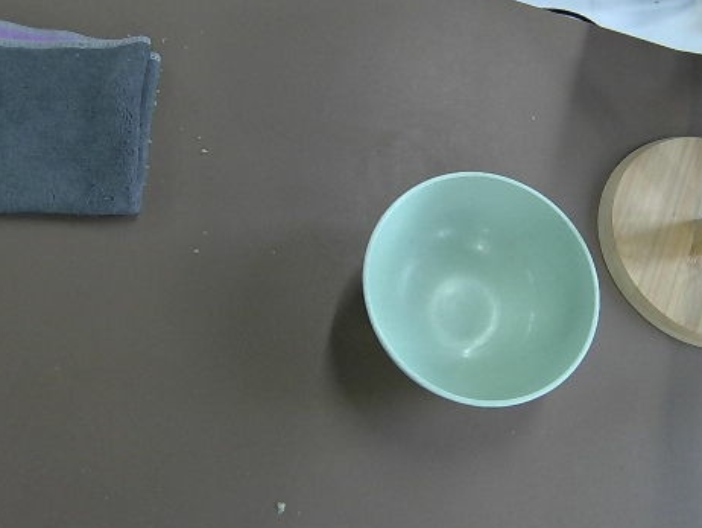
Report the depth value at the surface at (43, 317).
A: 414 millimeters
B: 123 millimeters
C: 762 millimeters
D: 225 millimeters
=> A
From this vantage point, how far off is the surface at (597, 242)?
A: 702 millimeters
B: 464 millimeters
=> B
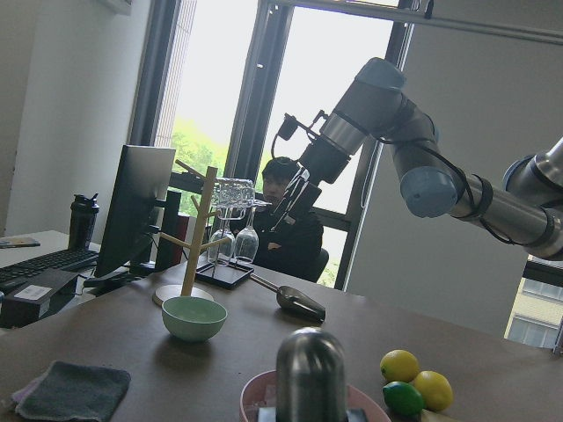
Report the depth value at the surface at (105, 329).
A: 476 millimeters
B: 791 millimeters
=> B
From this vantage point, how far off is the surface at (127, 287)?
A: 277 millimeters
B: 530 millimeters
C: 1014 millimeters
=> C
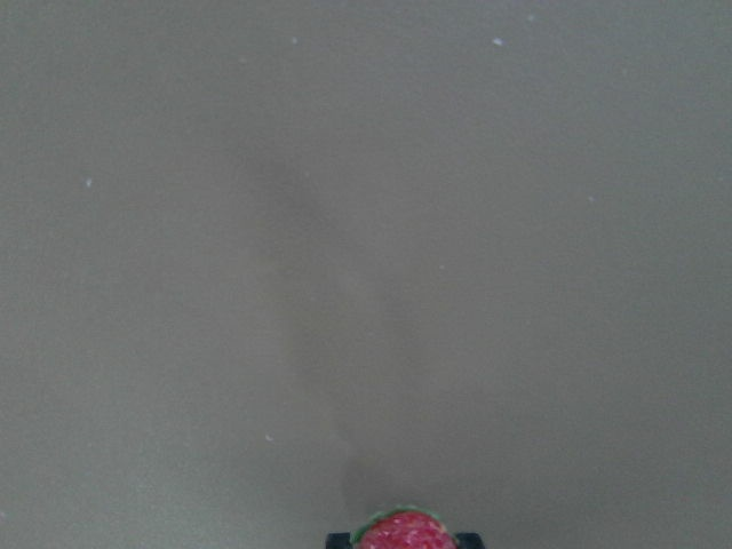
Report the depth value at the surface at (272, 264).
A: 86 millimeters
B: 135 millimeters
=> B
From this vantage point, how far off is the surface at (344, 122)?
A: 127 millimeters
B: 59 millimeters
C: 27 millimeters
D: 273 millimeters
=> A
